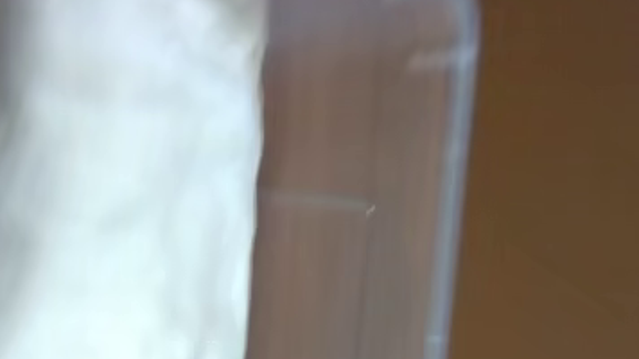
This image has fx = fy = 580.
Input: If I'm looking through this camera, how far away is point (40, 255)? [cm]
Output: 17.6
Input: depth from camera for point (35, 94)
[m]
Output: 0.175
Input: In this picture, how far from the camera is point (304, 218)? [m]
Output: 0.304
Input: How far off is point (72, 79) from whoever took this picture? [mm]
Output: 184
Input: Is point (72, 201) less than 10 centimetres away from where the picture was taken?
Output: no
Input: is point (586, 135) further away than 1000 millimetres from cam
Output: no
